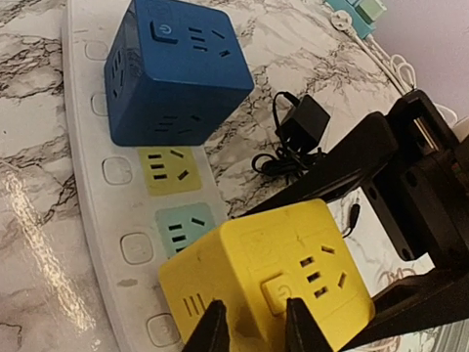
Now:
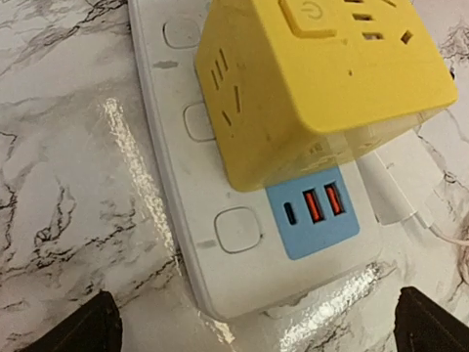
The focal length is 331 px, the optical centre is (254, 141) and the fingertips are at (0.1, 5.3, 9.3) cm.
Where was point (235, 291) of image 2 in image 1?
out of view
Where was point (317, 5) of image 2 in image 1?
[287, 286]
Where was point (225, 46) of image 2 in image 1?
[204, 294]
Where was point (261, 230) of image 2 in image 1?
out of view
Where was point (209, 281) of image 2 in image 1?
out of view
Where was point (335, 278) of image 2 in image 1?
out of view
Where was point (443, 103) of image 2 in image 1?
[364, 326]
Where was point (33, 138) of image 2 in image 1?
[38, 327]
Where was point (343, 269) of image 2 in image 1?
out of view
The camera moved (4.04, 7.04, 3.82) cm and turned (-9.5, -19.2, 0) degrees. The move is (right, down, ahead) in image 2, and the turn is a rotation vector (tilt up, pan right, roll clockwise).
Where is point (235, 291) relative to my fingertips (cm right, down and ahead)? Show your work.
In image 1: out of view, so can't triangulate
Depth ≈ 10.3 cm
Right of the camera ≈ -0.6 cm
Down from the camera ≈ 5.0 cm
From the fingertips = (right, down, depth) − fingertips = (-0.6, 5.0, 10.3) − (0.1, 5.3, 9.3) = (-0.7, -0.3, 1.0) cm
If I closed now, would that point be between the fingertips? maybe
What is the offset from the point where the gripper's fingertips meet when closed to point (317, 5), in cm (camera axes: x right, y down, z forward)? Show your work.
In image 1: (287, 286)
Lens distortion: too large to triangulate
Depth ≈ 7.5 cm
Right of the camera ≈ 1.5 cm
Down from the camera ≈ -3.3 cm
From the fingertips = (right, down, depth) − fingertips = (1.5, -3.3, 7.5) − (0.1, 5.3, 9.3) = (1.4, -8.6, -1.8) cm
If I closed now, would that point be between the fingertips? no
